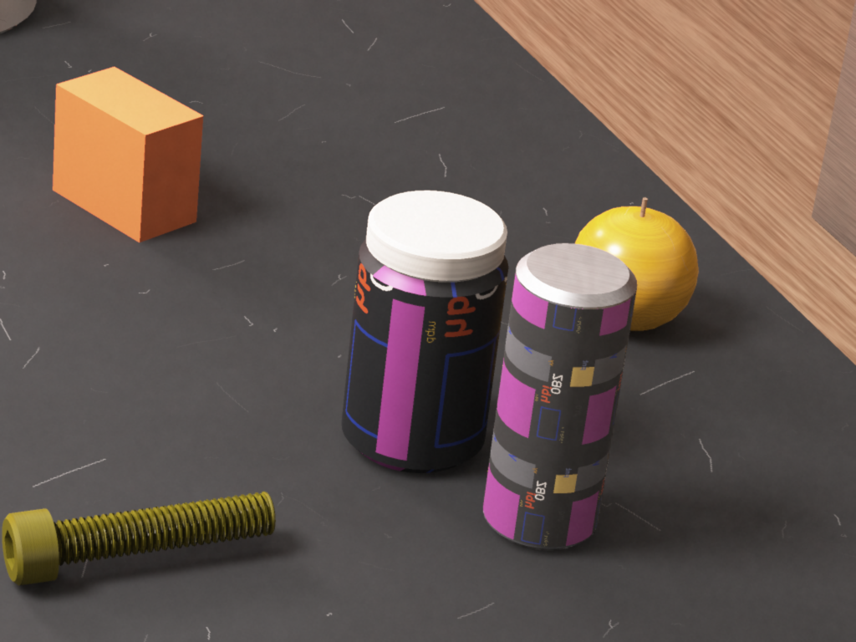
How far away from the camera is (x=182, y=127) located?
1346 mm

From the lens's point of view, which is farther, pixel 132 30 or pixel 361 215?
pixel 132 30

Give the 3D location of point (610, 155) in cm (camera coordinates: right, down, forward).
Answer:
(10.8, -9.9, 151.2)

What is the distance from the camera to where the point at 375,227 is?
1.150 m

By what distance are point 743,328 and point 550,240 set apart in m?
0.128

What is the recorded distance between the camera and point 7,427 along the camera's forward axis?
119.3 cm

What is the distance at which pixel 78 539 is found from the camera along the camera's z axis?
108.7cm

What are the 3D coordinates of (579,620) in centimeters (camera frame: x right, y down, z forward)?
(6.6, 13.0, 110.8)

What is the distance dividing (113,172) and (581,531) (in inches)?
14.19

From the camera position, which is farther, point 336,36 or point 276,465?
point 336,36

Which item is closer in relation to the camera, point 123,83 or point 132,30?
point 123,83

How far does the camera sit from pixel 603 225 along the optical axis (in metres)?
1.309

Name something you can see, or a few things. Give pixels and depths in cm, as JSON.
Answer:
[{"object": "jar", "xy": [425, 331], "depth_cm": 115.0}, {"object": "can", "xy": [558, 395], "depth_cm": 110.5}]

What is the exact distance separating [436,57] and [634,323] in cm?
35.6

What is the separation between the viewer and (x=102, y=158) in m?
1.360

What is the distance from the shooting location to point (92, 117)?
4.446ft

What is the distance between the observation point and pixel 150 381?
124.0 centimetres

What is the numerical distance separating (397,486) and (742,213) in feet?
7.878
